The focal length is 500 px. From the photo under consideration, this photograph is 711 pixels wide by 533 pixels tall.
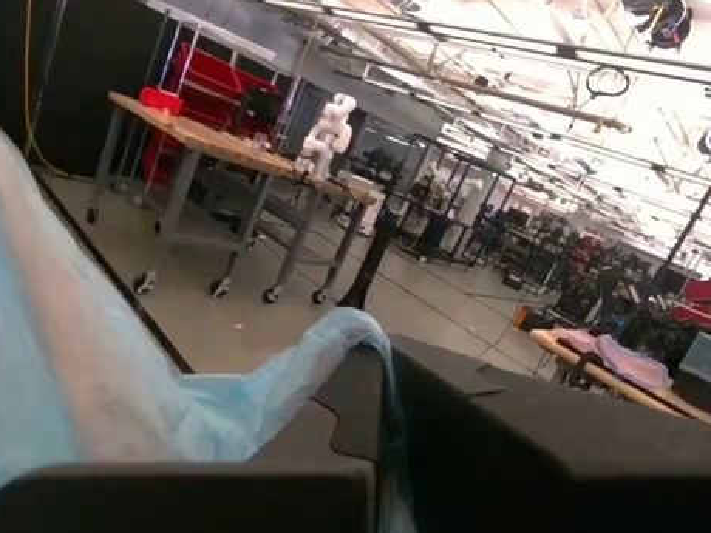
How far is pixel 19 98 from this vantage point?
3.867 m

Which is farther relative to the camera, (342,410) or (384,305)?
(384,305)

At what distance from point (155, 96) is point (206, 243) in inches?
47.59

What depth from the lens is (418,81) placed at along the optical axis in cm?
604.3

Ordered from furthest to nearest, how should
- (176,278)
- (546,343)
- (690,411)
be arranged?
1. (176,278)
2. (546,343)
3. (690,411)

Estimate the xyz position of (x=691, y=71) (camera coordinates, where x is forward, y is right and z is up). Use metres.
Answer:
(4.188, 2.739, 1.591)

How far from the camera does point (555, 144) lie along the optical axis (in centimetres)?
566.4

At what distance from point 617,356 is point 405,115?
4.617 m

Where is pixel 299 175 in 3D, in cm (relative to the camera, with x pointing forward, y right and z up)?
(346.0, -39.6, 63.3)

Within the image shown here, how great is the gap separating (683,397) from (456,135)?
4.580 meters

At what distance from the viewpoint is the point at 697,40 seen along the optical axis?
414.3 centimetres

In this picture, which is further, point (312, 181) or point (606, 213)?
point (606, 213)

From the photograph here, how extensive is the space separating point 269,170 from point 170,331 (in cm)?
122.7

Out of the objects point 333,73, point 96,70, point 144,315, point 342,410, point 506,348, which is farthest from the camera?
point 333,73

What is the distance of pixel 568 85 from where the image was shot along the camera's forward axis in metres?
5.477

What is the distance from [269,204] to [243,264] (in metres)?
0.826

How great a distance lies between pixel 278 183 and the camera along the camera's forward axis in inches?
147.63

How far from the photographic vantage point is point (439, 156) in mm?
6047

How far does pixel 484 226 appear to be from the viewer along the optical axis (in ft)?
19.889

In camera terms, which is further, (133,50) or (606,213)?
(606,213)

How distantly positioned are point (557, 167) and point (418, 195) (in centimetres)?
158.6

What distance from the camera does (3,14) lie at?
358.6 cm

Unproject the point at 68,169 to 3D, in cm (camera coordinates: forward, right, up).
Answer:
(431.7, -256.4, 87.0)
